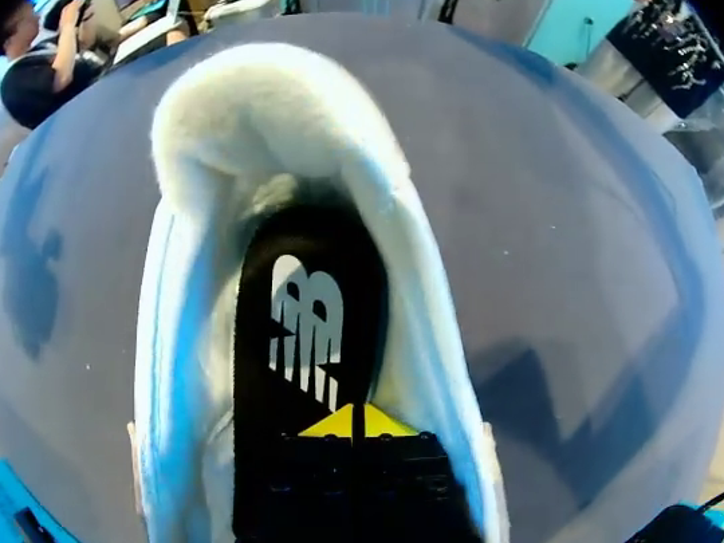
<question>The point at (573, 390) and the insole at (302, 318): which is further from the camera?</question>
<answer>point at (573, 390)</answer>
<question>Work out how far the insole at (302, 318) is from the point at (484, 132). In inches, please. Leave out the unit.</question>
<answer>7.4</answer>
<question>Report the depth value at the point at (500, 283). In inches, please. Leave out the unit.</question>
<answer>6.1</answer>
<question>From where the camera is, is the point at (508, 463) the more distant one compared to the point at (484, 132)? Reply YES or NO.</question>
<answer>NO</answer>
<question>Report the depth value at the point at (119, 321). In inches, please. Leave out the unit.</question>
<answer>5.5</answer>
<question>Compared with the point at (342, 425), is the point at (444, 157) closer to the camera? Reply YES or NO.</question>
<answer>NO</answer>
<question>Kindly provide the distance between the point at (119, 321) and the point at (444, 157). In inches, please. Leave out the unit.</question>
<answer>9.7</answer>
